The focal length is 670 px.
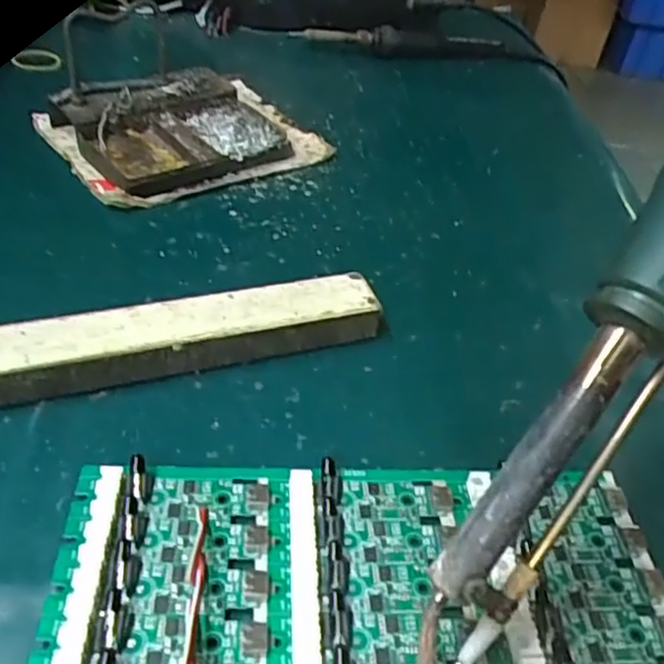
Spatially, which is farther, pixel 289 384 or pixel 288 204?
pixel 288 204

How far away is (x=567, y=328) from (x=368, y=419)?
0.117m

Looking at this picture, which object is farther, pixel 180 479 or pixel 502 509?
pixel 180 479

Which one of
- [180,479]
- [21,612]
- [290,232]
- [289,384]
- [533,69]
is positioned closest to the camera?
[21,612]

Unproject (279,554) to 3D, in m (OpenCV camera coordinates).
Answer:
(-0.017, 0.070, 0.211)

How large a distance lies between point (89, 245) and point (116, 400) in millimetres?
105

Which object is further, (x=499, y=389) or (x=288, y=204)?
(x=288, y=204)

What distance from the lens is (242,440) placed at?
0.247 metres

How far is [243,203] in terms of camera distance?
370mm

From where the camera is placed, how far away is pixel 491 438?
261 millimetres

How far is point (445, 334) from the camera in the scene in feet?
1.002

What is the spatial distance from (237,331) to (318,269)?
82 mm

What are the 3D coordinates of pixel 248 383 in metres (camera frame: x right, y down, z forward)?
(-0.034, 0.021, 0.271)

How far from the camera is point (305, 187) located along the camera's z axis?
1.291 feet

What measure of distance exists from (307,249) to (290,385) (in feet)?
0.323

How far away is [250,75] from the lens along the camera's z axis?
0.499 metres

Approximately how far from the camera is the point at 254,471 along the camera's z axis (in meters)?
0.234

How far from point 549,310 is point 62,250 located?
0.239 m

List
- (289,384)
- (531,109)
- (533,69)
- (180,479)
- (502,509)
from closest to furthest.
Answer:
(502,509) → (180,479) → (289,384) → (531,109) → (533,69)

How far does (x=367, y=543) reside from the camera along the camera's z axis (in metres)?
0.218

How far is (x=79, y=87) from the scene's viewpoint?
15.19 inches

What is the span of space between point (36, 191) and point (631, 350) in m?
0.311

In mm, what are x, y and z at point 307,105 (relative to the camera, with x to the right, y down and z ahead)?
(-18, -163, 479)
